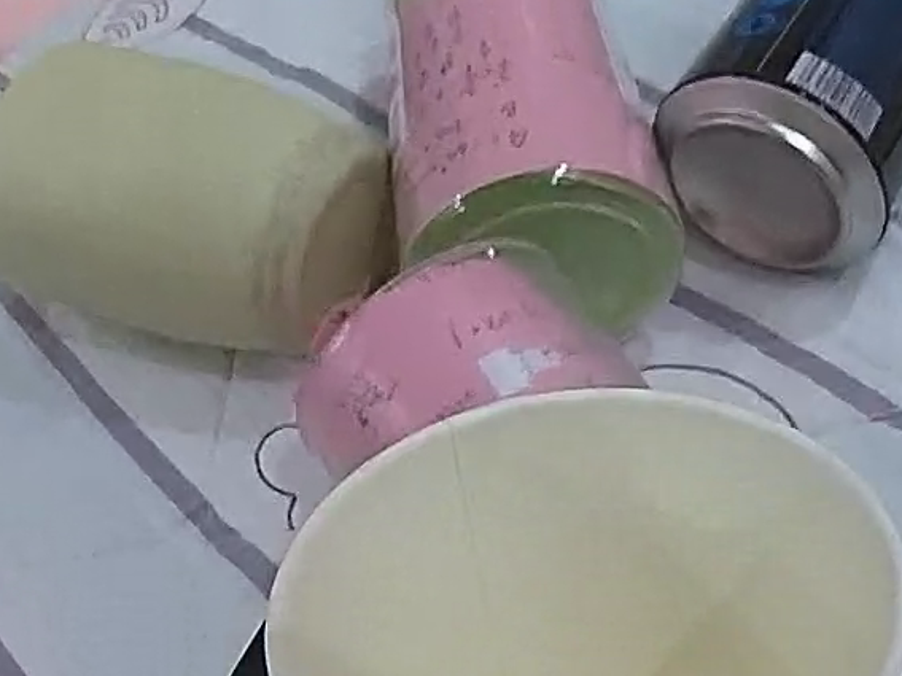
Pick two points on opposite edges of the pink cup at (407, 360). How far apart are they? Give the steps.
Physical size ≈ 5.6 cm
Opposite edges: (296, 394), (569, 311)
Size in pixels = √((569 − 296)² + (394 − 311)²) = 285 px
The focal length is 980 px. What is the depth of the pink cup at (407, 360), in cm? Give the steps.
Depth = focal length × physical size ÷ size in pixels = 980 × 5.6 ÷ 285 = 19.3 cm
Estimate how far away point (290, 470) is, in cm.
24.1
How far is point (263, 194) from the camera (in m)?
0.218
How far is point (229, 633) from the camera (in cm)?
21.5
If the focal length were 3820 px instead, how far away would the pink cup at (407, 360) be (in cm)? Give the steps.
Depth = focal length × physical size ÷ size in pixels = 3820 × 5.6 ÷ 285 = 75.1 cm
